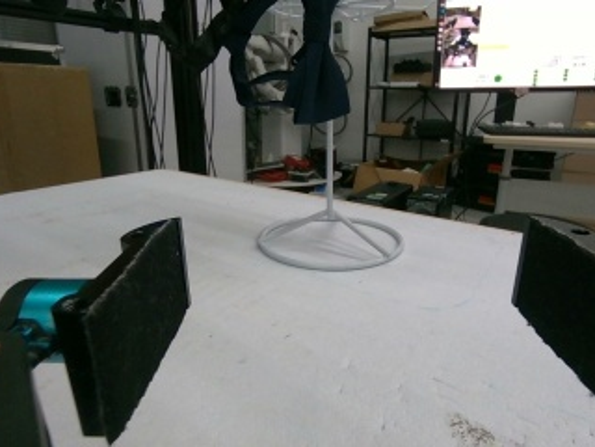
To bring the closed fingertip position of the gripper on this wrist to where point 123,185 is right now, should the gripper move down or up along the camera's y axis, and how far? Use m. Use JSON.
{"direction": "up", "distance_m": 0.064}

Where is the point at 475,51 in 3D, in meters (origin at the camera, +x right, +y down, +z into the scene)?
(0.690, -0.668, 1.541)

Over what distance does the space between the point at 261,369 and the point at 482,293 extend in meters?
0.169

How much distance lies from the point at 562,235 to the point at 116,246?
36.7 centimetres

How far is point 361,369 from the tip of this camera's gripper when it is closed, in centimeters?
11.9

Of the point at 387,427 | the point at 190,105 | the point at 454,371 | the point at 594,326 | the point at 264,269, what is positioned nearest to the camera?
the point at 594,326

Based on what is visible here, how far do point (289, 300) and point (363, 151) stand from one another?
3.246m

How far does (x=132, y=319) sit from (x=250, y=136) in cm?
311.5

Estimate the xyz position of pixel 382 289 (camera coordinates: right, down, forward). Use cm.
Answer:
(6.1, 4.8, 29.0)

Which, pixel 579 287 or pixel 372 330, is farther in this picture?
pixel 372 330

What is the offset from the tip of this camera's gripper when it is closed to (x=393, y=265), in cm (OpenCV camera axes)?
(6.7, 2.8, 21.8)

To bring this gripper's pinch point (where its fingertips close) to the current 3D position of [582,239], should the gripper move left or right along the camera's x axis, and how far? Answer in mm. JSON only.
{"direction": "right", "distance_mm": 43}

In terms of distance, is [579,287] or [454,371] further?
[454,371]

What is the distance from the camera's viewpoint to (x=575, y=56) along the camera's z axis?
1.428m

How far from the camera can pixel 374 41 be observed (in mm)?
3188

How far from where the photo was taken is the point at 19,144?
5.724ft

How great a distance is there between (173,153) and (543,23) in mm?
1481

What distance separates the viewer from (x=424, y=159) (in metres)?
3.129

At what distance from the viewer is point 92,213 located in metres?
0.475

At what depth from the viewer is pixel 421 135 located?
2.941 m

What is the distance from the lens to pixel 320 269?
1.056ft

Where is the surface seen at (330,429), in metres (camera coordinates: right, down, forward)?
(0.014, 0.087, 0.170)

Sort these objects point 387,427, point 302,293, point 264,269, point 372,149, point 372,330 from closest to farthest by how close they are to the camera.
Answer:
point 387,427 < point 372,330 < point 302,293 < point 264,269 < point 372,149

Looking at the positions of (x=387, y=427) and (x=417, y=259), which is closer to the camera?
(x=387, y=427)

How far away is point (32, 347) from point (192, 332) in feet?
0.601

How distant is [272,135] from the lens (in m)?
3.174

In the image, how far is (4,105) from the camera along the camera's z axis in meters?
1.677
